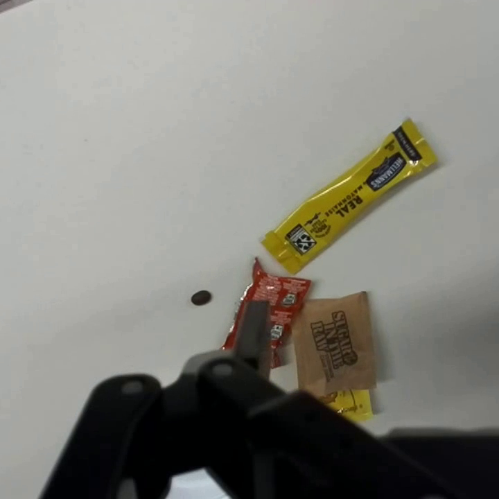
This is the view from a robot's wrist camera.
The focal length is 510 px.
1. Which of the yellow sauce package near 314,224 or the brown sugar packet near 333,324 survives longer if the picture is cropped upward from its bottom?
the yellow sauce package
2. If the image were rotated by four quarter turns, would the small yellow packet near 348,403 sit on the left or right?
right
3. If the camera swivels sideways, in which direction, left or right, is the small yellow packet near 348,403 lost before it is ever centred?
left
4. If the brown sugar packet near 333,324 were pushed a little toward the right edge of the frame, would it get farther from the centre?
yes
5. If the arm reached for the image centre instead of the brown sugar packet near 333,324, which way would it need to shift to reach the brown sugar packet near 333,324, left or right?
right
